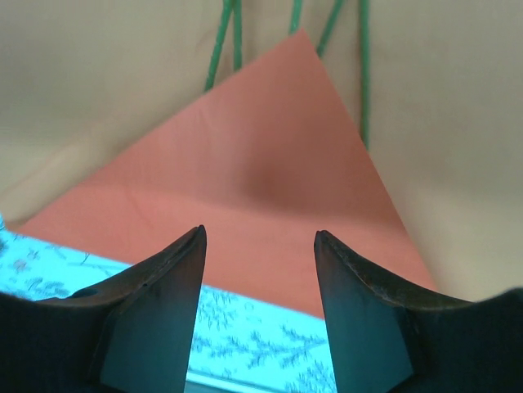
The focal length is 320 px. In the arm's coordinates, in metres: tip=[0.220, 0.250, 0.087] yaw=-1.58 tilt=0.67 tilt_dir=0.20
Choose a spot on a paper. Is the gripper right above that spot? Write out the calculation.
Paper: pixel (264, 163)
Spot straight below the gripper: (277, 201)
Gap right in the image ~ -0.009 m
Gap up in the image ~ 0.026 m
Image right, in the arm's axes = (cos(yaw), sin(yaw)) = (cos(-1.58), sin(-1.58)) = (-0.009, -1.000)
Image up, in the arm's axes = (-sin(yaw), cos(yaw)) = (1.000, -0.009)
Move = gap right * image right + gap up * image up = -0.009 * (-0.009, -1.000) + 0.026 * (1.000, -0.009) = (0.026, 0.009) m
New position = tip + move = (0.220, 0.250) + (0.026, 0.009) = (0.246, 0.259) m
Length of the move = sqrt(0.026**2 + 0.009**2) = 0.028 m
Lined up (within 0.02 m)? 0.028 >= 0.02, so no
